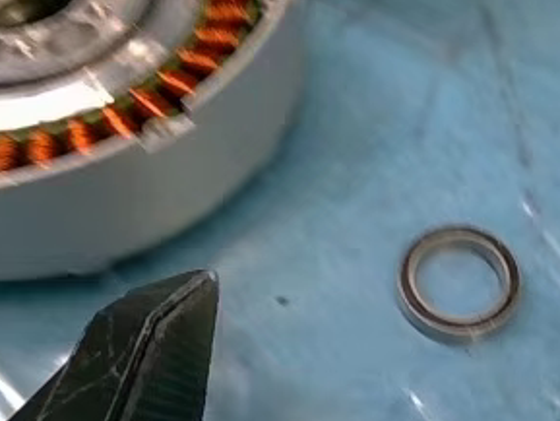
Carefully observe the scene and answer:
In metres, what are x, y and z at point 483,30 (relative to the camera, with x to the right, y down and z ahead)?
(0.045, -0.040, 0.166)

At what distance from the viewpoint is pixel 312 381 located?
124mm

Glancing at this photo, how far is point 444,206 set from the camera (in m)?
0.140

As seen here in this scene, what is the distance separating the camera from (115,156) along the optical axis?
0.116 metres

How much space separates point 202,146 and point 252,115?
11mm

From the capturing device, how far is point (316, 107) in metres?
0.157

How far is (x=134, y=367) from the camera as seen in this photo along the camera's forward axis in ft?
0.243

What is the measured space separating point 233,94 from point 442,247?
0.044 metres

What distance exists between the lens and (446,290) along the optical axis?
0.416ft

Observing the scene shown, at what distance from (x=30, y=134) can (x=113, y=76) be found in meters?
0.016

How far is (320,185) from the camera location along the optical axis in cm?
14.6

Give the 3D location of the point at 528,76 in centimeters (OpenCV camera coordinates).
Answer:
(5.2, -2.8, 15.8)

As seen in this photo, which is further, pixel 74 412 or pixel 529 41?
pixel 529 41

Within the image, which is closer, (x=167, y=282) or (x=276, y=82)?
(x=167, y=282)

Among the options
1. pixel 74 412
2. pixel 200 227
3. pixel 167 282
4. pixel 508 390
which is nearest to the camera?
pixel 74 412

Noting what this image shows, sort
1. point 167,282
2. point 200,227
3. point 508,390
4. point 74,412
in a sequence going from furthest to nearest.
point 200,227 > point 508,390 > point 167,282 > point 74,412

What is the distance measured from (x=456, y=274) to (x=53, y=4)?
88mm

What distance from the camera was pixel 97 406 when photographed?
6.9 centimetres

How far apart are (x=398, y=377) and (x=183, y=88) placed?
0.191 feet

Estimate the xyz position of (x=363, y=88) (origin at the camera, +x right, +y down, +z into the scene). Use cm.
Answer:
(1.7, -2.5, 15.9)

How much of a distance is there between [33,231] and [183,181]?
24 millimetres

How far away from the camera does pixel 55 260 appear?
0.126m

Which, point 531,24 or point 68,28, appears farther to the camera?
point 531,24
